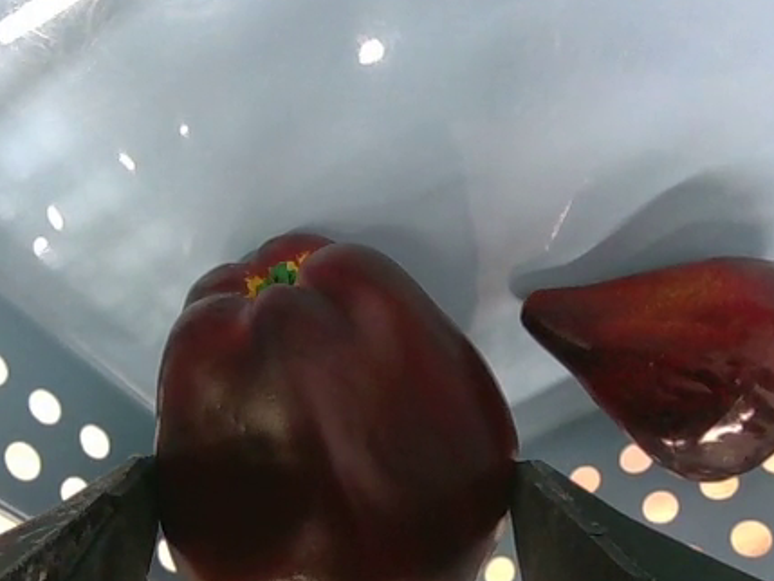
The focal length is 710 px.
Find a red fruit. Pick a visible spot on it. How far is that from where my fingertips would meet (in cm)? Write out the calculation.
Where the fingertips would meet: at (339, 450), depth ≈ 14.9 cm
Red fruit: at (708, 356), depth ≈ 14.2 cm
Forward = object depth − fingertip depth = 14.2 − 14.9 = -0.7 cm
Right of the fingertips ≈ 7.5 cm
Down from the fingertips ≈ -2.0 cm
Distance = √(forward² + right² + down²) = √((-0.7)² + 7.5² + (-2.0)²) = 7.8 cm
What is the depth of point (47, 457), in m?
0.15
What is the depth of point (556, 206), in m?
0.16
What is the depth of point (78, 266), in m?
0.16
